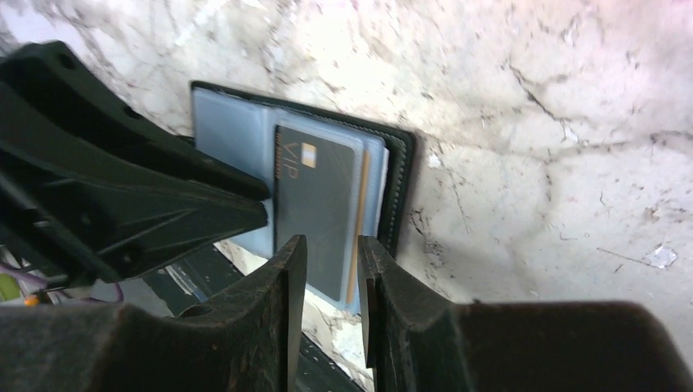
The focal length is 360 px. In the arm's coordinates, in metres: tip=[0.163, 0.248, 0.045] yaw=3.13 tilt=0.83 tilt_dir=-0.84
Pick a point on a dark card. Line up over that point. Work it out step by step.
Dark card: pixel (316, 187)
Spot straight below the gripper: (363, 225)
Error right in the image ≈ -0.027 m
Error up in the image ≈ 0.015 m
Image right, in the arm's axes = (cos(yaw), sin(yaw)) = (cos(3.13), sin(3.13)) = (-1.000, 0.012)
Image up, in the arm's axes = (-sin(yaw), cos(yaw)) = (-0.012, -1.000)
Move = error right · image right + error up · image up = -0.027 · (-1.000, 0.012) + 0.015 · (-0.012, -1.000) = (0.027, -0.015) m
New position = tip + move = (0.163, 0.248) + (0.027, -0.015) = (0.190, 0.233) m
Distance to move = √(0.027² + (-0.015)²) = 0.031 m
Lined up to begin with (within 0.02 m)? 0.031 ≥ 0.02, so no
